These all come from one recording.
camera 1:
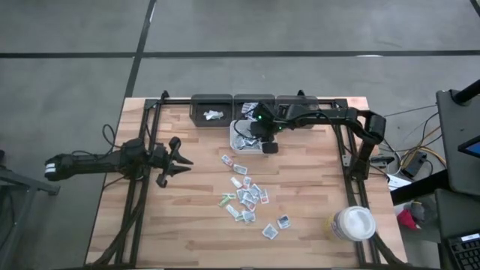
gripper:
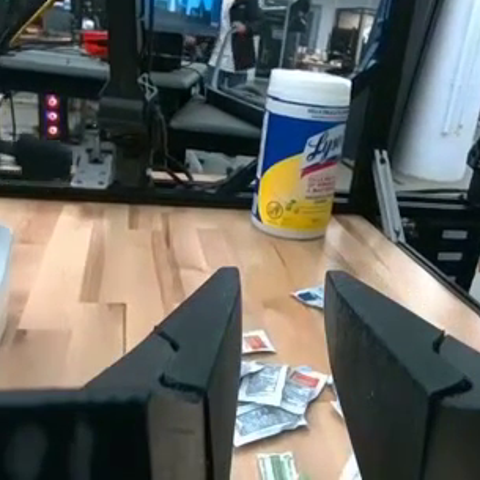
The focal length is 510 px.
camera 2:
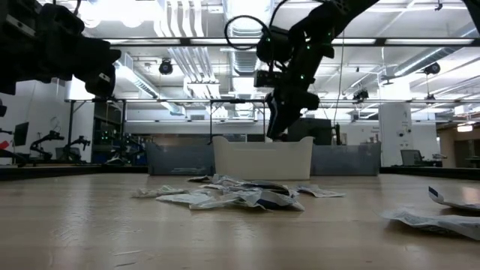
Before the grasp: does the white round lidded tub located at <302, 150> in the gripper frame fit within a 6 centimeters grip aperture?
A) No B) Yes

A)

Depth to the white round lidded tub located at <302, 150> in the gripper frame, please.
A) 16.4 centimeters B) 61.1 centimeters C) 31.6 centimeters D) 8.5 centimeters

B)

